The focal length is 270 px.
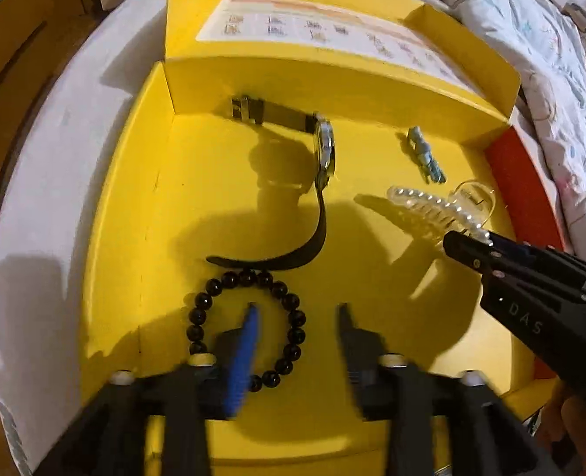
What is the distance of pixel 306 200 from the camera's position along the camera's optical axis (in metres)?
0.17

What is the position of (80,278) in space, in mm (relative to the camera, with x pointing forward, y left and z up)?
(130, 133, -24)

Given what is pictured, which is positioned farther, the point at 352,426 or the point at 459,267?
the point at 459,267

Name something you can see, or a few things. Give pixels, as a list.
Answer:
- black bead bracelet (296,318)

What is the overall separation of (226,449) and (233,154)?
190 mm

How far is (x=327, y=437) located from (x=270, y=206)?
146 mm

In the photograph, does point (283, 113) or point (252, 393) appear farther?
point (283, 113)

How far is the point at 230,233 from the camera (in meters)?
0.16

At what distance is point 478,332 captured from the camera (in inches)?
6.25

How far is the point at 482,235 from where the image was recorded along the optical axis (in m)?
0.15

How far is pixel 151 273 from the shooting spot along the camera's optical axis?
0.473ft

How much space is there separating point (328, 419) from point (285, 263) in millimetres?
94

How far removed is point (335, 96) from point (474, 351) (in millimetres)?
220

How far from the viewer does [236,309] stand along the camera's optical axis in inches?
5.68

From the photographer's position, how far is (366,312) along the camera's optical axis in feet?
0.50

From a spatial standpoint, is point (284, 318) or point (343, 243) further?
point (343, 243)

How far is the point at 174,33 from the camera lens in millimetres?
137

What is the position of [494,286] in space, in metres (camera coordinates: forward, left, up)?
(0.090, -0.085, -0.020)
